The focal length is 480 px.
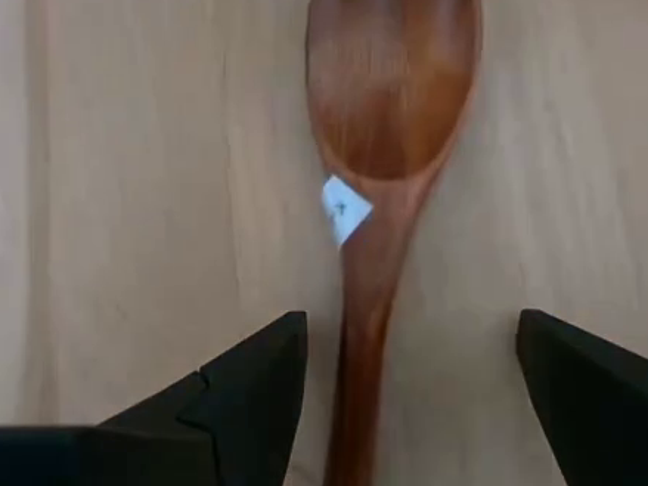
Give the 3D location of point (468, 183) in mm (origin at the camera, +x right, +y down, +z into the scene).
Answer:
(37, -15, 119)

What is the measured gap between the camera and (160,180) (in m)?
0.130

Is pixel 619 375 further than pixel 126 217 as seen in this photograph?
No

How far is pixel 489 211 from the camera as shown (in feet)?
0.385

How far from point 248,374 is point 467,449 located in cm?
6.4

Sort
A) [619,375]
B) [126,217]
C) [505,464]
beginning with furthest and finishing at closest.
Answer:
1. [126,217]
2. [505,464]
3. [619,375]

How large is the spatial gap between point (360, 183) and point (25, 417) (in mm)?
101

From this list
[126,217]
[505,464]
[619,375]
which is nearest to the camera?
[619,375]

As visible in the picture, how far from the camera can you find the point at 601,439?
71 mm

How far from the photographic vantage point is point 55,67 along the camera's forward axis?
0.459 feet

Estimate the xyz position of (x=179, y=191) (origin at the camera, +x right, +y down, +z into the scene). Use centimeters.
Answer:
(-3.8, -1.4, 12.9)

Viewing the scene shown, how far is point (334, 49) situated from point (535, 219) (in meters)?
0.064

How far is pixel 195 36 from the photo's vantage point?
0.446 feet

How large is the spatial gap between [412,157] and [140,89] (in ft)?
0.258

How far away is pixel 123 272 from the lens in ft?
0.415

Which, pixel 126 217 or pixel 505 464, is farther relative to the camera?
pixel 126 217

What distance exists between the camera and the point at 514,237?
0.378 feet

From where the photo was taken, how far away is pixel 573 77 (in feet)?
0.395

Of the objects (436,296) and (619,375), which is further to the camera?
(436,296)

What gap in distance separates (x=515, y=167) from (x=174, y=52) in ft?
0.321

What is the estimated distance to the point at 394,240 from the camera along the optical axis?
0.353 ft

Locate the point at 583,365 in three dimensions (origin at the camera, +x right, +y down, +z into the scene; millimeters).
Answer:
(44, 21, 76)

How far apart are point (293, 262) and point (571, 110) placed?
0.082 metres
